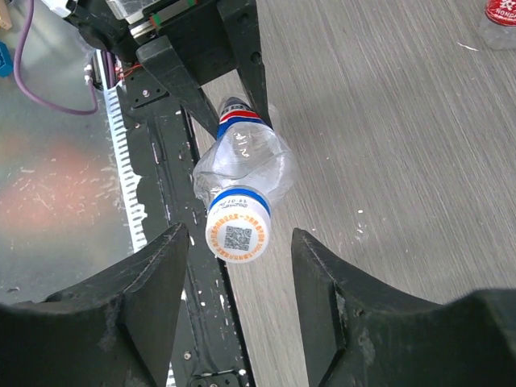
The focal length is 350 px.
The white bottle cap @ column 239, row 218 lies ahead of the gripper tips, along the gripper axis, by 7 mm.
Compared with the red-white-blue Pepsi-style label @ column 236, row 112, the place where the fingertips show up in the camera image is lower.
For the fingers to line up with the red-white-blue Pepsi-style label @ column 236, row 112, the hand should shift 3 mm left.
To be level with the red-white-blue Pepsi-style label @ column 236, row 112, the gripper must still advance 122 mm.
